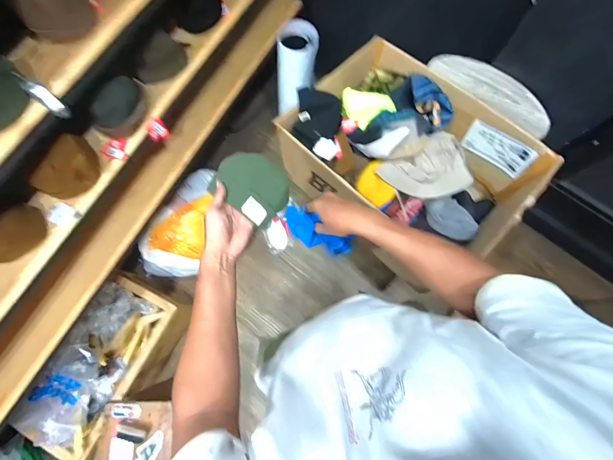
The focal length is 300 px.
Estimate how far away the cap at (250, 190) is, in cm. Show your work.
Edges: (222, 161), (284, 208)
True size ≈ 14.7 cm
Apparent size = sqrt((284 - 222)^2 + (208 - 161)^2) = 78 px
Distance = focal length * true size / apparent size = 300 * 14.7 / 78 = 56.5 cm
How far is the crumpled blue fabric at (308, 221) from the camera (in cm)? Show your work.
Edges: (285, 211), (348, 253)
True size ≈ 15.4 cm
Apparent size = sqrt((348 - 285)^2 + (253 - 211)^2) = 76 px
Distance = focal length * true size / apparent size = 300 * 15.4 / 76 = 60.8 cm
